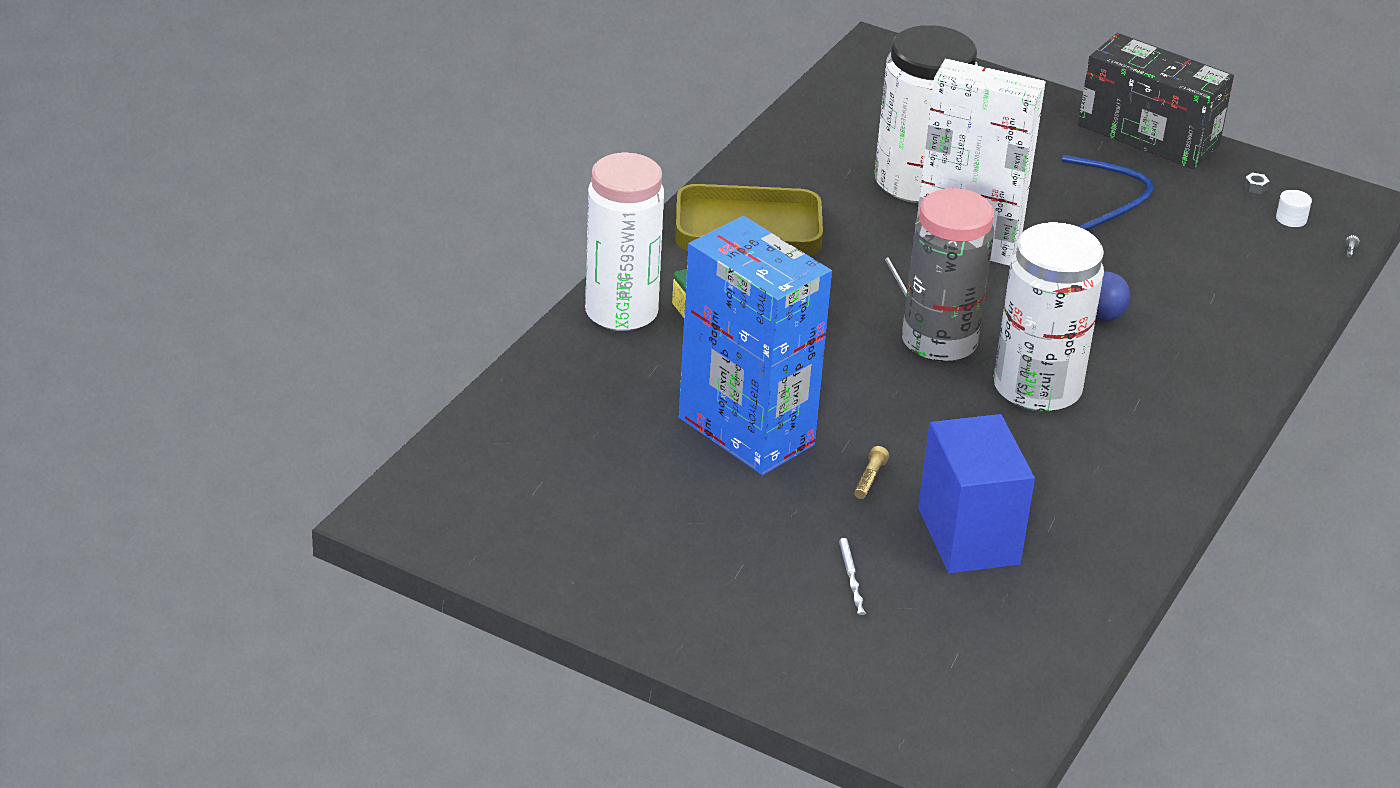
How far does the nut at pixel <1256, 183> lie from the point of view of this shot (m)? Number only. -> 2.38
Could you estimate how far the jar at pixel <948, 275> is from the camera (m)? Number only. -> 2.10
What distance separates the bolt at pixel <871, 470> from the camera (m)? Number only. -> 2.02
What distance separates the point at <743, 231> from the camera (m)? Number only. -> 1.99
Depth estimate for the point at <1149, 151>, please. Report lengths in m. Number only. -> 2.44
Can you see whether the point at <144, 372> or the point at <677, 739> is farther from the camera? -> point at <144, 372>
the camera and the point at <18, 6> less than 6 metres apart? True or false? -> true
